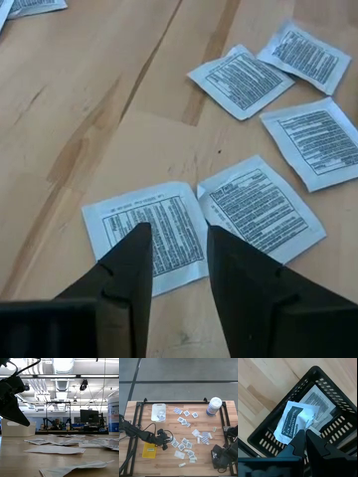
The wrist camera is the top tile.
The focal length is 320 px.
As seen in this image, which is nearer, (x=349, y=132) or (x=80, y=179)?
(x=80, y=179)

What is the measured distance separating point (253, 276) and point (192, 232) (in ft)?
0.281

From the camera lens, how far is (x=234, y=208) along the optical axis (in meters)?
0.166

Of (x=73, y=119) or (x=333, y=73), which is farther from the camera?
(x=333, y=73)

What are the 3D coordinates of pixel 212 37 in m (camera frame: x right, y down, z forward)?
(0.024, -0.103, 0.237)

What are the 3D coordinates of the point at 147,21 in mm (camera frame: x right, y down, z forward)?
(-24, -117, 239)

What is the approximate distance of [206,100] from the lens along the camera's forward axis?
20.4 centimetres

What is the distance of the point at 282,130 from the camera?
0.647ft

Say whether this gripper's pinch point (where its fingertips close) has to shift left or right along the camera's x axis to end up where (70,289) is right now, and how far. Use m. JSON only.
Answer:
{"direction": "left", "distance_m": 0.023}

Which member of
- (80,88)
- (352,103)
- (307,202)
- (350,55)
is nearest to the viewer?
(307,202)

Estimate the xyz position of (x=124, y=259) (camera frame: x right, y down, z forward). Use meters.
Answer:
(-0.013, 0.019, 0.077)

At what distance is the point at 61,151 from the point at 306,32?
204 mm

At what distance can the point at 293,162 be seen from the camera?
0.609 feet

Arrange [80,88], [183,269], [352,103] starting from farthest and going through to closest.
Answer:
[352,103]
[80,88]
[183,269]

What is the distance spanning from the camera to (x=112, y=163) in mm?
172

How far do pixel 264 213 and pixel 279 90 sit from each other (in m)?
0.091

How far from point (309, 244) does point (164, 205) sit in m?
0.074

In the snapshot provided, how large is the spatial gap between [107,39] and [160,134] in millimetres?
91

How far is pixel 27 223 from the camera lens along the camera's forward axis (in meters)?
0.149

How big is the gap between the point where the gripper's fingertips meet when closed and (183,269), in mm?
43

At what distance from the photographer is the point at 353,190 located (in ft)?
0.600

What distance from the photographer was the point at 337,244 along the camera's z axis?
16.5 cm

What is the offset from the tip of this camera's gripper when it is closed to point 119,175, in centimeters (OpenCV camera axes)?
(-3.3, -2.2, 6.0)

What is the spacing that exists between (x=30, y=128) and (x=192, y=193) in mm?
99

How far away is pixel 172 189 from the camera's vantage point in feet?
0.550

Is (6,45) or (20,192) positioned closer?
(20,192)

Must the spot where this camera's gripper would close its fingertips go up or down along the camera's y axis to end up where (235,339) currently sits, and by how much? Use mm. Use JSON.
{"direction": "down", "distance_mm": 20}
